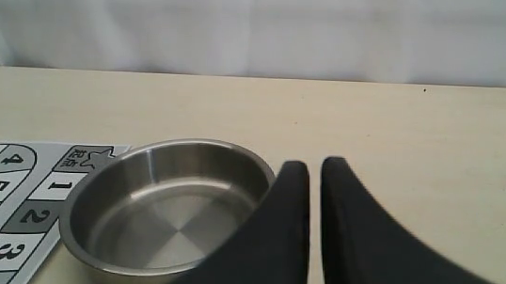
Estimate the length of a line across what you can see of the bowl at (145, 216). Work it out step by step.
True span ≈ 17.8 cm
Edge pixels: (77, 259), (253, 153)
Span in pixels = sqrt((253 - 77)^2 + (259 - 153)^2) = 205 px
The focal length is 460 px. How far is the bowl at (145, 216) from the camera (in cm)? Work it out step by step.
Depth = focal length * true span / span in pixels = 460 * 17.8 / 205 = 39.9 cm
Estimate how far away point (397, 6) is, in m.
0.679
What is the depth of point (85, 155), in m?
0.531
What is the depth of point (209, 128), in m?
0.593
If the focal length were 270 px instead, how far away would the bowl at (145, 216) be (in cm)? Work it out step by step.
Depth = focal length * true span / span in pixels = 270 * 17.8 / 205 = 23.4 cm
